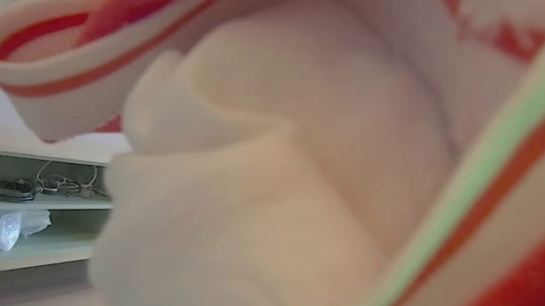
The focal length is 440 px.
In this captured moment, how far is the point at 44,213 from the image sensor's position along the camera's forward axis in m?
1.430

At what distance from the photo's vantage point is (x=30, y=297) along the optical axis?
143.9cm

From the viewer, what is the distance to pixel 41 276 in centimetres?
160.8

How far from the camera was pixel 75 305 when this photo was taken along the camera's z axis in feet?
4.778

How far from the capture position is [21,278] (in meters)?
1.556

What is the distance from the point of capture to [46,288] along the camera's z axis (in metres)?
1.531

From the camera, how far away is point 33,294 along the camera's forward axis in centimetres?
145.8

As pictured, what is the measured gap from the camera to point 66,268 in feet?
5.715
